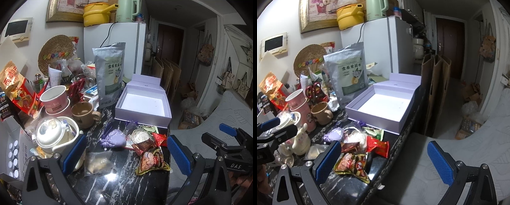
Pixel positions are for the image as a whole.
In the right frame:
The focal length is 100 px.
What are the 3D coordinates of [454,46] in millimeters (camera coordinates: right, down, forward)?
(2142, -1758, 2295)

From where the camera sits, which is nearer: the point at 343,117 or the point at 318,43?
the point at 343,117

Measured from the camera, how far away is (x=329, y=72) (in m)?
0.375

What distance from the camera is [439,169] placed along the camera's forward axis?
70 mm

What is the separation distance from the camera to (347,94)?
0.459 meters

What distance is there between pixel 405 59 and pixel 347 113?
0.623 metres

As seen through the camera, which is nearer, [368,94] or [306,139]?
[306,139]

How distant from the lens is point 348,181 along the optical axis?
0.662ft

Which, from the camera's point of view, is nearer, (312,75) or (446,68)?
(312,75)

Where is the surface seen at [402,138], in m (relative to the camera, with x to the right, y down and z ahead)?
(0.063, 0.116, 0.321)

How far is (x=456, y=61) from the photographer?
2.513 m

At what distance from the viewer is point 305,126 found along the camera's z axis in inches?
10.40

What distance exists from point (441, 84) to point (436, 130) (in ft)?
2.207

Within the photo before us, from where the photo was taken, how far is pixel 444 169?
6.1 cm

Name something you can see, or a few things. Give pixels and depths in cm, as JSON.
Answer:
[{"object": "red packet", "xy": [378, 146], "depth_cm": 25.6}, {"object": "snack pouch", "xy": [353, 165], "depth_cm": 20.1}, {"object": "box", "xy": [380, 117], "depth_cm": 32.2}, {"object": "grey quilted cushion", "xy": [463, 147], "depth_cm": 39.7}]

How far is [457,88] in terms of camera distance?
214.3 centimetres

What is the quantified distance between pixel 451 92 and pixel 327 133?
2.427 m

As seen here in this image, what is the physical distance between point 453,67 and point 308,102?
11.922 feet
